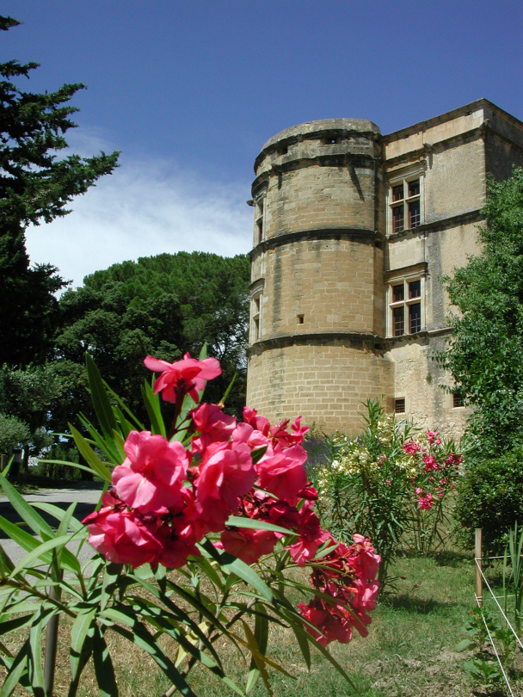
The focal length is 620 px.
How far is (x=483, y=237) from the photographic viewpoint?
53.2ft

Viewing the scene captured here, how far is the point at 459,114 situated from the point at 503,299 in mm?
6876

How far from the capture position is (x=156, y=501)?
1.17 meters

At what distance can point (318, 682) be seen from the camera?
13.2 feet

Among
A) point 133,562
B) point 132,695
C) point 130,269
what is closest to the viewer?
point 133,562

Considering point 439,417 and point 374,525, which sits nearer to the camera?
point 374,525

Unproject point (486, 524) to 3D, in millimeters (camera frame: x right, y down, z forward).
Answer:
(2519, 1970, 6941)

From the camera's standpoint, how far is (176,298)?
30.5 m

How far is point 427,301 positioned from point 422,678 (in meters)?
14.7

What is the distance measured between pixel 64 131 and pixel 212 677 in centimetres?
1077

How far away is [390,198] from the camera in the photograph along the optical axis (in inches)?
766

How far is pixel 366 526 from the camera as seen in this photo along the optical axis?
6.48 m

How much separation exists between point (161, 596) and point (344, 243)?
17.8 m

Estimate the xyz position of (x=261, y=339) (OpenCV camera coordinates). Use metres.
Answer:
(0.01, -0.28, 19.22)

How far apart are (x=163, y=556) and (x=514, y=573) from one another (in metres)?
3.67

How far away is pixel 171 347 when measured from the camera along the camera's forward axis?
2911cm

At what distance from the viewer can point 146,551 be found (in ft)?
3.95

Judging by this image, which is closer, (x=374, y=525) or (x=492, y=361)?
(x=374, y=525)

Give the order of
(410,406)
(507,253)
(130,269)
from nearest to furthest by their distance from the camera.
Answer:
(507,253), (410,406), (130,269)

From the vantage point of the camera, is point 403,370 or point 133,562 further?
point 403,370

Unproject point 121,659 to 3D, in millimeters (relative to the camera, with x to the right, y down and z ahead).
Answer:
(-970, 2158, 4301)

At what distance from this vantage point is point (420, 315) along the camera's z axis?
18141 millimetres

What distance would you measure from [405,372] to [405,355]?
0.48m
